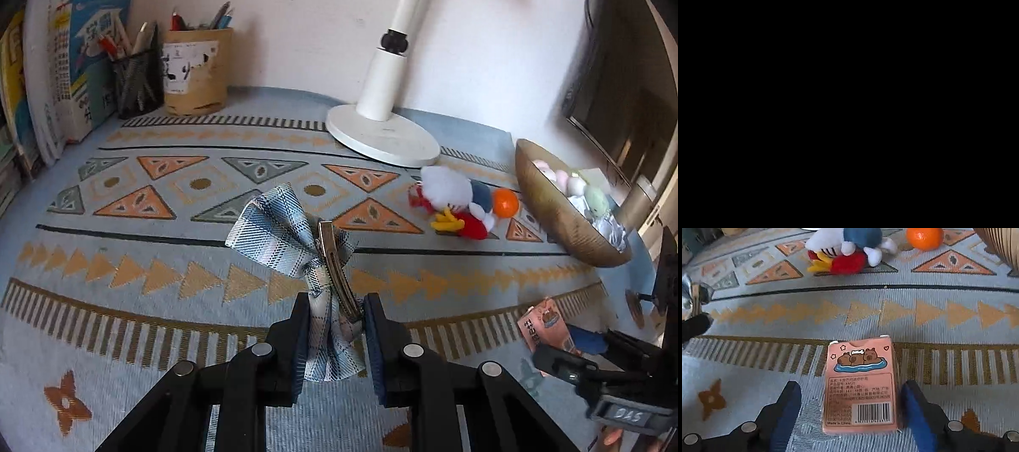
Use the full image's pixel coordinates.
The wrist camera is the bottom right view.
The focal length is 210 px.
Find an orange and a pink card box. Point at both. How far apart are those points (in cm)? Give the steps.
Orange: at (925, 234), depth ≈ 18.1 cm
Pink card box: at (860, 390), depth ≈ 11.0 cm
Offset in the image plane ≈ 14.4 cm
Depth offset = 18.1 − 11.0 = 7.1 cm
Distance = √(offset in the image plane² + depth offset²) = √(14.4² + 7.1²) = 16.1 cm
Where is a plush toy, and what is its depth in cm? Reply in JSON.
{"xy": [851, 248], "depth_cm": 18.6}
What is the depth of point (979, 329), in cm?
13.5
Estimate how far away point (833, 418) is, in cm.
10.4
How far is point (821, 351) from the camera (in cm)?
15.5
